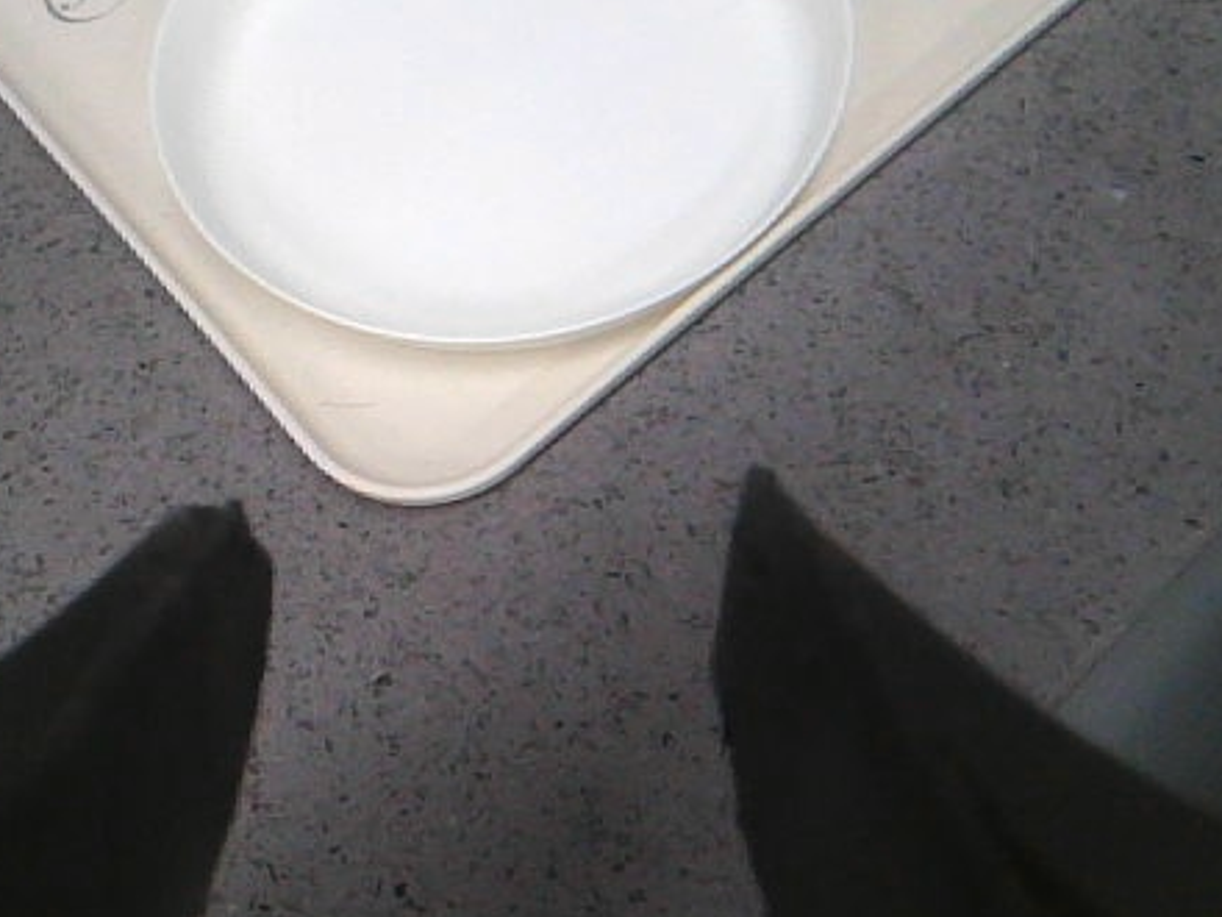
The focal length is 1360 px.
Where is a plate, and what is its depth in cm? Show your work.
Position in the image: (501, 68)
Edges: (154, 70), (848, 70)
Size in pixels = 848 - 154 = 694 px
Real size ≈ 18.2 cm
Depth = focal length * real size / size in pixels = 1360 * 18.2 / 694 = 35.7 cm
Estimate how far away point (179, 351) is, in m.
0.343
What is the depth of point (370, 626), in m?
0.301
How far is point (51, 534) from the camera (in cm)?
32.2
